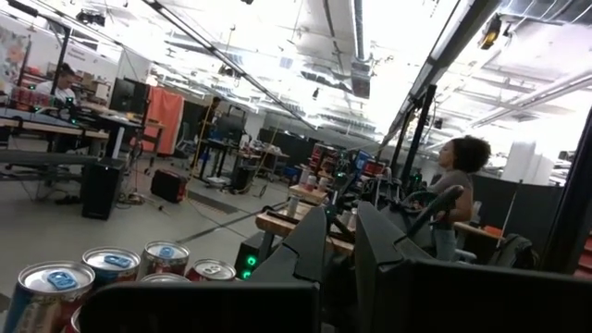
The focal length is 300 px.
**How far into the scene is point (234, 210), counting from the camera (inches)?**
190.9 inches

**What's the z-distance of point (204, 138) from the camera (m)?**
5.808 metres

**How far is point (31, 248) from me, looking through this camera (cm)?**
226.3 centimetres

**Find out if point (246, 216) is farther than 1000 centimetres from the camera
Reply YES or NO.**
NO

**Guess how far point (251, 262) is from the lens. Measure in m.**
2.265 metres

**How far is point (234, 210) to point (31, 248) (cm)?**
277.6 centimetres

